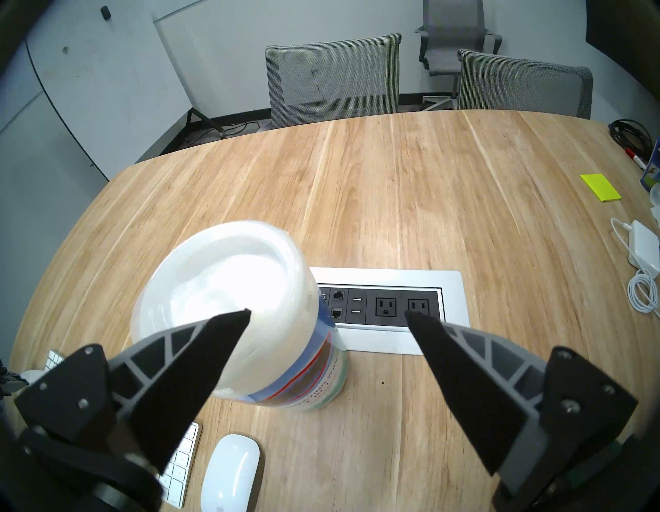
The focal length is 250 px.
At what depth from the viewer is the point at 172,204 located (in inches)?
22.69

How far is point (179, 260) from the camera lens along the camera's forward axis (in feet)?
0.496

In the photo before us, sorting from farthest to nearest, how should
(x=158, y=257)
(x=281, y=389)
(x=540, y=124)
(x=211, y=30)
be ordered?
(x=211, y=30) > (x=540, y=124) > (x=158, y=257) > (x=281, y=389)

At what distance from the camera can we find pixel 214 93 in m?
2.246

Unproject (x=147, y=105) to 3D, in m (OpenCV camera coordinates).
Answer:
(-1.482, -1.194, 1.806)

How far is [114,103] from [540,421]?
2436 mm

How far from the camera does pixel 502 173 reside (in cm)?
45.2

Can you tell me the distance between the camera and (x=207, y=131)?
8.404 feet

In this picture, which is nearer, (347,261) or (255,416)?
(255,416)

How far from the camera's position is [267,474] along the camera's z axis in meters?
0.237

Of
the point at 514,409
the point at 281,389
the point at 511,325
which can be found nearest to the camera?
the point at 514,409

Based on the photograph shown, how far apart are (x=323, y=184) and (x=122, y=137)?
2.009m

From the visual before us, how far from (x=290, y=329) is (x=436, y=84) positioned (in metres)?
2.513

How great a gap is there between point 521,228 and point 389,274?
0.763ft

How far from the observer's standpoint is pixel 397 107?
2.412 feet

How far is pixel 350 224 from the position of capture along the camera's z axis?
438 millimetres

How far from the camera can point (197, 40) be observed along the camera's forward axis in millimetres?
1848

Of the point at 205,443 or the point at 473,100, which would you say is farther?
the point at 473,100

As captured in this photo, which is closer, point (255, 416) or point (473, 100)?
point (255, 416)

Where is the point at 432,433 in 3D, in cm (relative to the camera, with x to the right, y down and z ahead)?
(11.3, 19.6, 23.8)

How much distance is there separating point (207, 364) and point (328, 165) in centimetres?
53.0

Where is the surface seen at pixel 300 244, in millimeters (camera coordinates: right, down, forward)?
(-44, -9, 427)

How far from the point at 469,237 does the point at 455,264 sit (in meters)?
0.058
